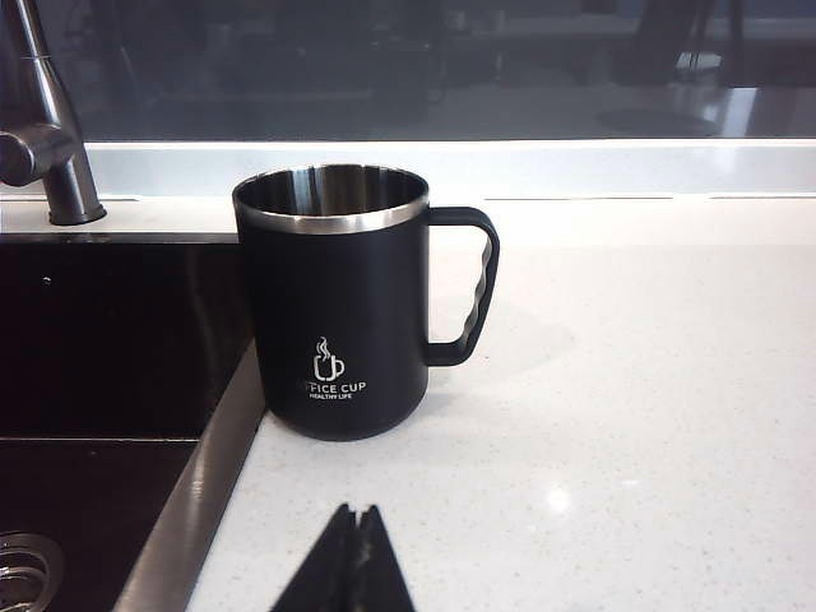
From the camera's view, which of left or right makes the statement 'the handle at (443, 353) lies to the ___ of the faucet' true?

right

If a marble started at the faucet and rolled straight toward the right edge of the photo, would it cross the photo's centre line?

yes

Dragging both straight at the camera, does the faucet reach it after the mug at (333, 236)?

yes

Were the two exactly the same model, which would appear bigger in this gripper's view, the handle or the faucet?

the handle

